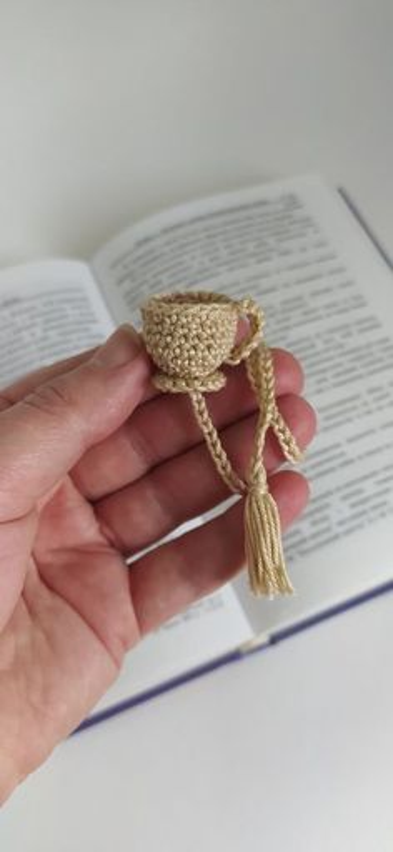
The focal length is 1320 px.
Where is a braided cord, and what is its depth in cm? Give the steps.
Position in the image: (215, 444)
Edges: (192, 390), (237, 492)
Size in the image = sqrt((237 - 192)^2 + (492 - 390)^2) = 111 px
Physical size ≈ 3.5 cm
Depth = focal length * physical size / size in the image = 1320 * 3.5 / 111 = 41.6 cm
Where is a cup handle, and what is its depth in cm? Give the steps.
Position in the image: (253, 330)
Edges: (235, 365), (253, 302)
Size in the image = sqrt((253 - 235)^2 + (365 - 302)^2) = 66 px
Physical size ≈ 2.0 cm
Depth = focal length * physical size / size in the image = 1320 * 2.0 / 66 = 40.0 cm
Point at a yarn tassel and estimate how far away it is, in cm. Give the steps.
Position in the image: (263, 544)
Edges: (255, 484), (272, 596)
Size in the image = sqrt((272 - 255)^2 + (596 - 484)^2) = 113 px
Physical size ≈ 3.4 cm
Depth = focal length * physical size / size in the image = 1320 * 3.4 / 113 = 39.7 cm
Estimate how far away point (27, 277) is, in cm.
49.5
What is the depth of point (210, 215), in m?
0.525
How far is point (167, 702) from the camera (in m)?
0.432
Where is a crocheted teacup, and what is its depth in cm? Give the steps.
Position in the image: (197, 337)
Edges: (149, 352), (262, 315)
Size in the image = sqrt((262 - 149)^2 + (352 - 315)^2) = 119 px
Physical size ≈ 3.5 cm
Depth = focal length * physical size / size in the image = 1320 * 3.5 / 119 = 38.8 cm
